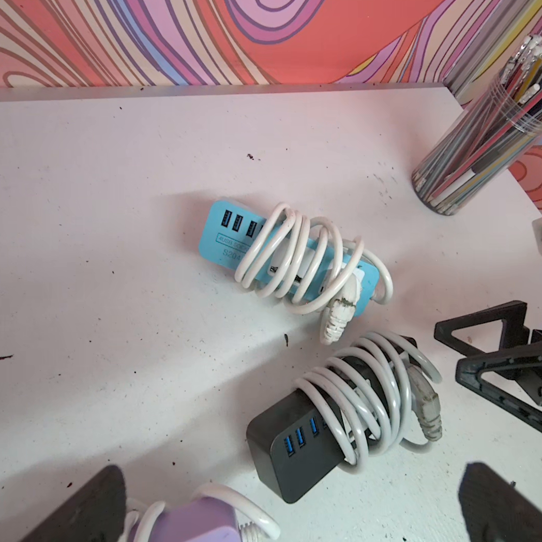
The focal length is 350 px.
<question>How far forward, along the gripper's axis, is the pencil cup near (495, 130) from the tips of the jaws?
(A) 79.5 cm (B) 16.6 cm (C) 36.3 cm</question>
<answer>(C)</answer>
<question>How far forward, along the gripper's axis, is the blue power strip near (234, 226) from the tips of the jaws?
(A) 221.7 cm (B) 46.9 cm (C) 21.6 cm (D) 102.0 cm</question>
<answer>(C)</answer>
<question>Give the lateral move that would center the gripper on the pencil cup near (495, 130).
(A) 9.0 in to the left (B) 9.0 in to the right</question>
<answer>(B)</answer>
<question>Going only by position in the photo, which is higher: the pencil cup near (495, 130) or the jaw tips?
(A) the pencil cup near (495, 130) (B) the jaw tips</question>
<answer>(A)</answer>
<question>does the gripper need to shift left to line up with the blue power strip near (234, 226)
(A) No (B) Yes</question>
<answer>(B)</answer>
